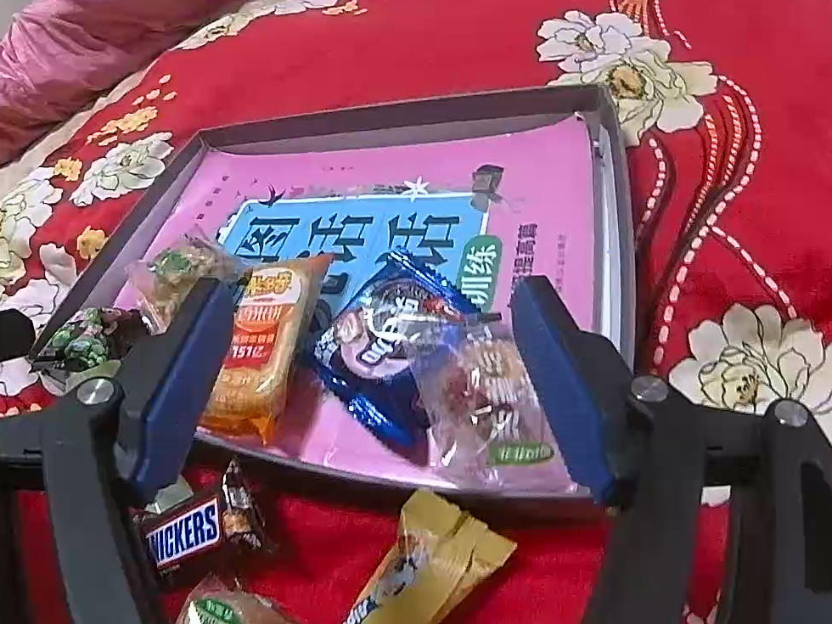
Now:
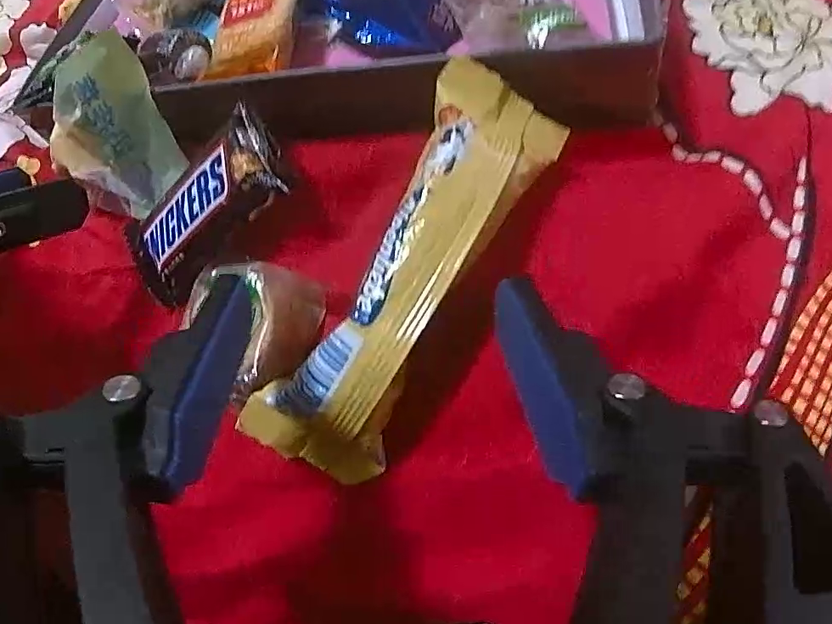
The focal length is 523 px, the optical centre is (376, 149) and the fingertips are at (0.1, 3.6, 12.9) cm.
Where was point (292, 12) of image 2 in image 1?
[288, 368]
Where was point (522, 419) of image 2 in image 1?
out of view
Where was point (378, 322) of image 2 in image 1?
out of view
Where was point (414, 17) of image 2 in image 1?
[398, 408]
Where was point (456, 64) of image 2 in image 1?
[421, 496]
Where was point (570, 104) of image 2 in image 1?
[524, 517]
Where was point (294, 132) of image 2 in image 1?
[281, 488]
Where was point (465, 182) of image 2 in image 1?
[412, 599]
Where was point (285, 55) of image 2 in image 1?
[278, 414]
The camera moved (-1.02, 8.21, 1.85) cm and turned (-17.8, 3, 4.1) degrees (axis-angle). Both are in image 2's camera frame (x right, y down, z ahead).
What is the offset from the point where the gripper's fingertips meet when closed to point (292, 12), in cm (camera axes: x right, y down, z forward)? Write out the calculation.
Match in image 1: (288, 368)
Lens distortion: too large to triangulate
Depth by eye ≈ 19.4 cm
Right of the camera ≈ -3.2 cm
Down from the camera ≈ -5.3 cm
Offset = (right, down, depth) - fingertips = (-3.2, -5.3, 19.4) - (0.1, 3.6, 12.9) = (-3.3, -8.9, 6.5) cm
Between the fingers? no
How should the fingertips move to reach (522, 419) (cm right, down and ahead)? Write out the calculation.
Match in image 1: out of view, so can't triangulate
Depth by eye ≈ 11.0 cm
Right of the camera ≈ 3.5 cm
Down from the camera ≈ 6.5 cm
Offset = (right, down, depth) - fingertips = (3.5, 6.5, 11.0) - (0.1, 3.6, 12.9) = (3.4, 2.9, -1.9) cm
Between the fingers? no
